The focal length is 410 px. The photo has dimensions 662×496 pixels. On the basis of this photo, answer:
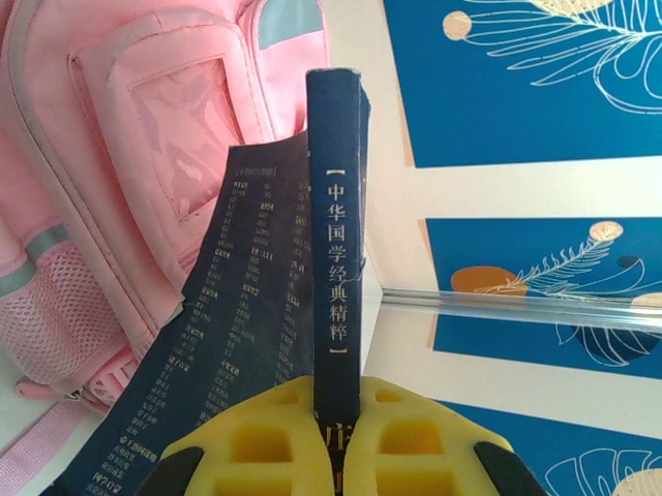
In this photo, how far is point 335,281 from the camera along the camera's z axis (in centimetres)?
6.8

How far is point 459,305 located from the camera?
3.101ft

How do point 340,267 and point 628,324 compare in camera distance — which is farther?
point 628,324

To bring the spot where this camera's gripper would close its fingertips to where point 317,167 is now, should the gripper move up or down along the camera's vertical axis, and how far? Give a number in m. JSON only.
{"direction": "up", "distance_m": 0.048}

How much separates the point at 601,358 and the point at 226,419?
93.7 cm

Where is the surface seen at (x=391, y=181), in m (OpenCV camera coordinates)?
(0.108, -0.119, 0.734)

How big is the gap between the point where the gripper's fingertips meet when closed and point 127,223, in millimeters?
162

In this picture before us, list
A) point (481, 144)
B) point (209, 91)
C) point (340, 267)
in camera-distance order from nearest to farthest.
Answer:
point (340, 267) → point (209, 91) → point (481, 144)

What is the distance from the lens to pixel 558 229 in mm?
718

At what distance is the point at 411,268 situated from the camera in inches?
36.15

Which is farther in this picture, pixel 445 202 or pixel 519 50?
pixel 445 202

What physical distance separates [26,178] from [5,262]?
0.135 ft

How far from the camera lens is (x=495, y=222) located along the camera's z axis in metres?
0.745

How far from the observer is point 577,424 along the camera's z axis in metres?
0.742

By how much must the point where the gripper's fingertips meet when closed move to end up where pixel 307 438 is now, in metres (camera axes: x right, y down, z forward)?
(-0.005, -0.004, -0.028)

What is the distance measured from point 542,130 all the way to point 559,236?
0.232 meters

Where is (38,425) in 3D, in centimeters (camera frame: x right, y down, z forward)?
(-19.3, 11.7, 26.6)

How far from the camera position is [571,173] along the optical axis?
624 mm

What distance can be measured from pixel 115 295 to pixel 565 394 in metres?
0.841

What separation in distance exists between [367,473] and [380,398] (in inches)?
0.94

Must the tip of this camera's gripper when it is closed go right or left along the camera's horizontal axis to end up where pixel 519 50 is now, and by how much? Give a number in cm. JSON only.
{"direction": "right", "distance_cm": 23.7}

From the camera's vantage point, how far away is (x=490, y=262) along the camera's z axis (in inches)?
32.89

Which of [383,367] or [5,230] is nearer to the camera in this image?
[5,230]

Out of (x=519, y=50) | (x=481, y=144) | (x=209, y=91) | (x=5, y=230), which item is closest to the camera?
(x=5, y=230)

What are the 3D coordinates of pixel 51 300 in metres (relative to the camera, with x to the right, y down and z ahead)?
(-0.148, 0.028, 0.213)

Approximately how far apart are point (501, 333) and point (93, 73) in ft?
2.964

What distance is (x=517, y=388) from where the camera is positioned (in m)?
0.813
